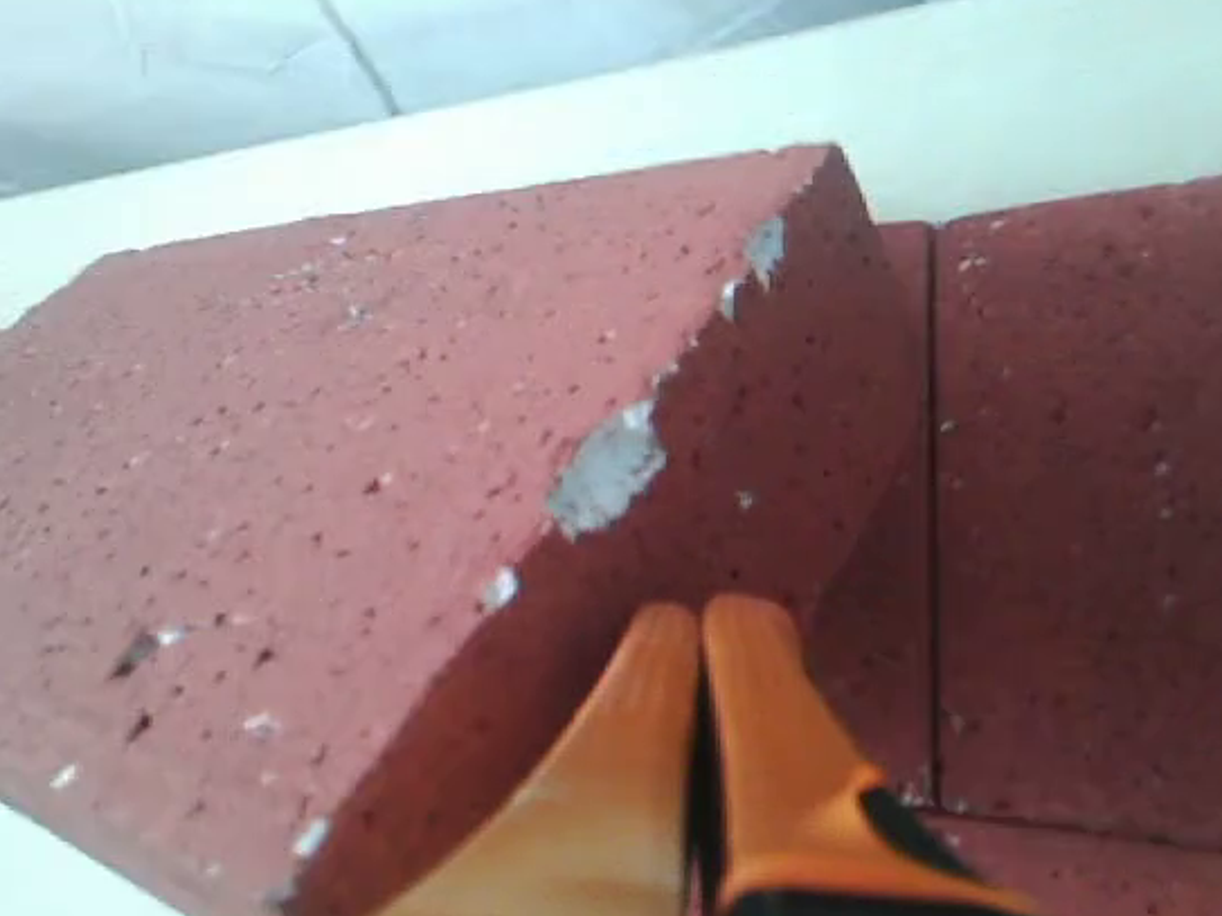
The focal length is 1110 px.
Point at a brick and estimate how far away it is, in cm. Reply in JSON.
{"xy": [1189, 408], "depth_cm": 19.5}
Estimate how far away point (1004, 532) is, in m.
0.206
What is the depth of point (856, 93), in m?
0.298
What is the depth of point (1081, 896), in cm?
18.9
